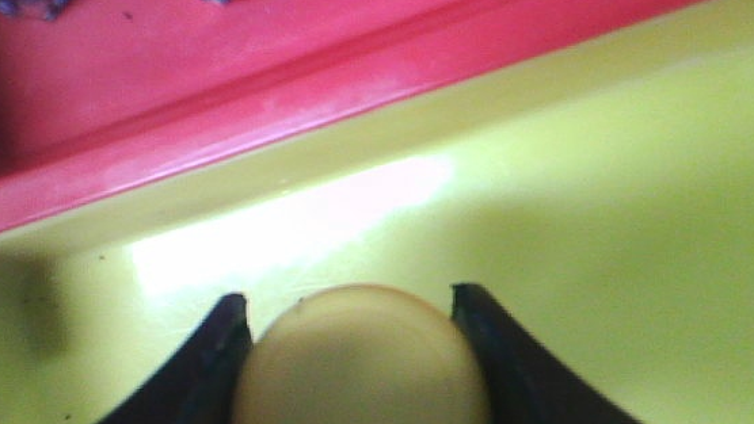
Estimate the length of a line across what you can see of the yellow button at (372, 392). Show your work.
True size ≈ 3.4 cm
Opposite edges: (236, 392), (486, 392)
Size in pixels = 486 − 236 = 250 px
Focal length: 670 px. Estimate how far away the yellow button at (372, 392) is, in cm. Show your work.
Distance from the camera = focal length × true size ÷ size in pixels = 670 × 3.4 ÷ 250 = 9.1 cm
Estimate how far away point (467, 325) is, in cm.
10.0
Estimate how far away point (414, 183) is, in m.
0.189
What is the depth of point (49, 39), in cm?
21.3
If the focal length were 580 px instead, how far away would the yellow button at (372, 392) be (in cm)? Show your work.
Distance from the camera = focal length × true size ÷ size in pixels = 580 × 3.4 ÷ 250 = 7.9 cm
